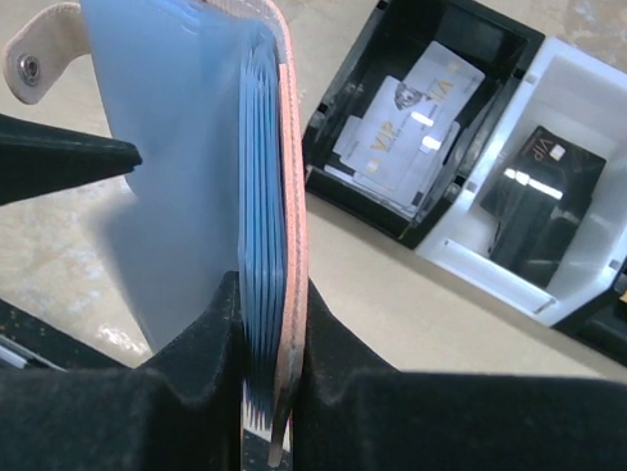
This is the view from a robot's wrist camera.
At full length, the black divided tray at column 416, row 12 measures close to 7.2 in.
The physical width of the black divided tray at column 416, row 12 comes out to 4.7 in.
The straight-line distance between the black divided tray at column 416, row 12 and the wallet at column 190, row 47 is 13.0 in.
